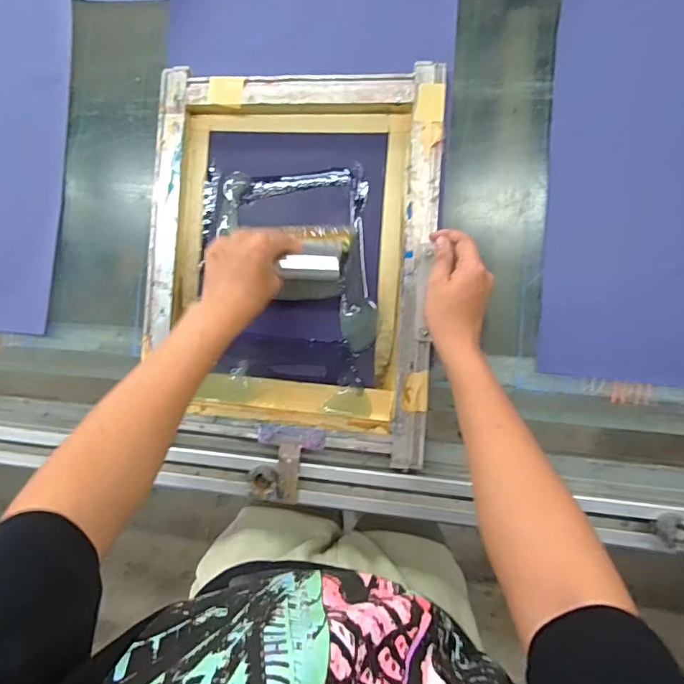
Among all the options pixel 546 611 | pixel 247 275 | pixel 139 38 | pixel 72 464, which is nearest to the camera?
pixel 72 464

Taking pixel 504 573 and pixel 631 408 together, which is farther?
pixel 631 408

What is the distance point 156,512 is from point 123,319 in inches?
42.14

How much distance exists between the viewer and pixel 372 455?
62.4 centimetres

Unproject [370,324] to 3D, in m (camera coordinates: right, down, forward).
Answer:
(0.034, -0.027, 0.626)

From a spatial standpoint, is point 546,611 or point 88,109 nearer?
point 546,611

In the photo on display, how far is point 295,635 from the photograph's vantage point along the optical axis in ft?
1.011

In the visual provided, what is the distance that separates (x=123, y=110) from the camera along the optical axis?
2.061 feet

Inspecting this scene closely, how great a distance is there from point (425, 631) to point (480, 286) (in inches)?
12.70

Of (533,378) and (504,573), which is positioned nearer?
(504,573)

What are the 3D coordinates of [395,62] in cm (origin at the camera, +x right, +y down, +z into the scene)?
(7.2, -39.4, 64.3)

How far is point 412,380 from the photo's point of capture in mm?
602

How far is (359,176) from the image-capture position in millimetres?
619

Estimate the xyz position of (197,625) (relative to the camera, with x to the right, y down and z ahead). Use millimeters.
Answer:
(-106, 201, 340)

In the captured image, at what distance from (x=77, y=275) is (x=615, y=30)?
0.872 m

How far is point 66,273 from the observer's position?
0.646 metres

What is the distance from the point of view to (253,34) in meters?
0.630

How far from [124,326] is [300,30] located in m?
0.496

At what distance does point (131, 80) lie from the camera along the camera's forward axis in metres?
0.623

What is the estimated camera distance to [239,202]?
2.045ft

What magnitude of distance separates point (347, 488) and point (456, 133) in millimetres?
485

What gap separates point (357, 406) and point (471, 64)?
474 millimetres

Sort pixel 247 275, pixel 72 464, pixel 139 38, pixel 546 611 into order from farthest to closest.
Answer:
1. pixel 139 38
2. pixel 247 275
3. pixel 546 611
4. pixel 72 464
